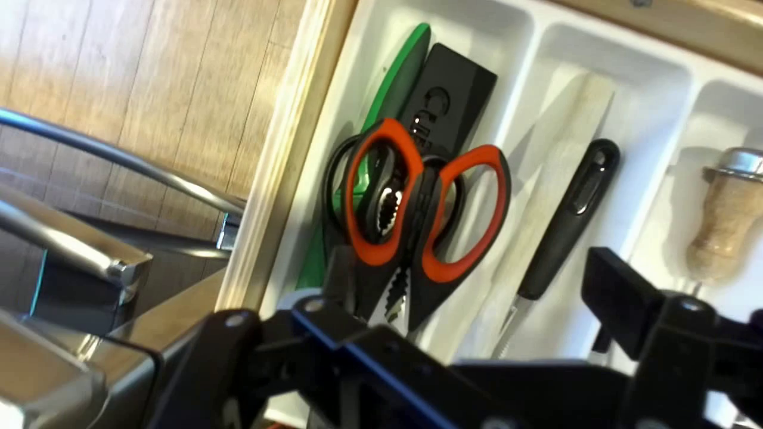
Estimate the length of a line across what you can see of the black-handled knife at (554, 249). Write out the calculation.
Real size ~ 1.8 cm
Endpoints: (539, 242), (567, 256)
Size in pixels = sqrt((567 - 539)**2 + (256 - 242)**2) = 31 px
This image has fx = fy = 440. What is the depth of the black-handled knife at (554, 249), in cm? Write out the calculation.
Depth = focal length * real size / size in pixels = 440 * 1.8 / 31 = 25.5 cm
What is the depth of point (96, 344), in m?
0.213
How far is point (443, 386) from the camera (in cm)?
8.0
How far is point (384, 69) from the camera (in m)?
0.277
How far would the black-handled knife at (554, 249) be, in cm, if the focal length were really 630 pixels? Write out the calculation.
Depth = focal length * real size / size in pixels = 630 * 1.8 / 31 = 36.6 cm
